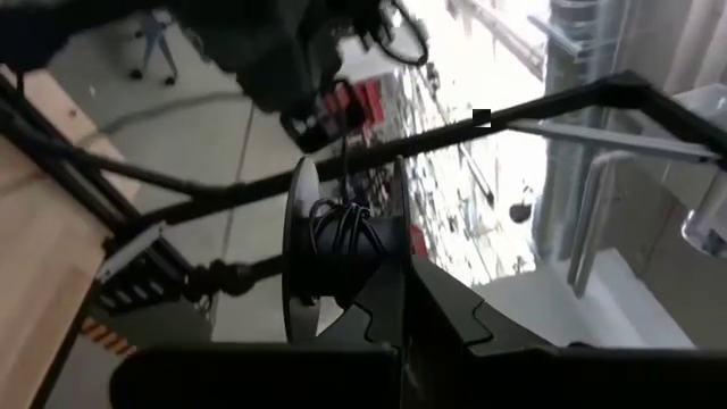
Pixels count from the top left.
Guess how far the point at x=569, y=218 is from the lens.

Roughly 3.50 m.

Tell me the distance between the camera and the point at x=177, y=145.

Roughly 2.59 m.

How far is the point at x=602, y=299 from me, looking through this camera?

Roughly 3.15 m.

